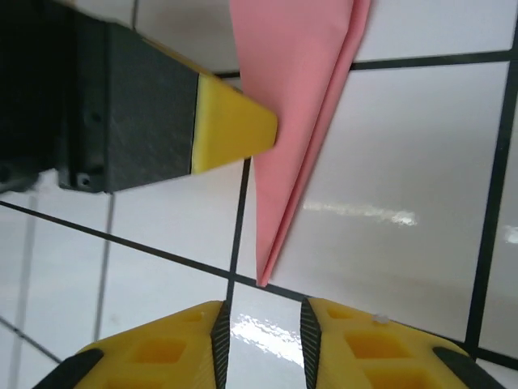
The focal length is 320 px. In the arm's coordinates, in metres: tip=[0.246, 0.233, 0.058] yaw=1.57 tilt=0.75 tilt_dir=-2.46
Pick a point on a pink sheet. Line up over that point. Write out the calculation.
Pink sheet: pixel (297, 44)
Where the gripper would land: (323, 288)
Offset right in the image ~ -0.005 m
Offset up in the image ~ 0.106 m
Image right, in the arm's axes = (cos(yaw), sin(yaw)) = (cos(1.57), sin(1.57)) = (0.001, 1.000)
Image up, in the arm's axes = (-sin(yaw), cos(yaw)) = (-1.000, 0.001)
Move = offset right * image right + offset up * image up = -0.005 * (0.001, 1.000) + 0.106 * (-1.000, 0.001) = (-0.106, -0.005) m
Target = tip + move = (0.246, 0.233) + (-0.106, -0.005) = (0.140, 0.228) m
Distance to move = sqrt((-0.106)**2 + (-0.005)**2) = 0.106 m
Lined up already (within 0.02 m)? 0.106 >= 0.02, so no
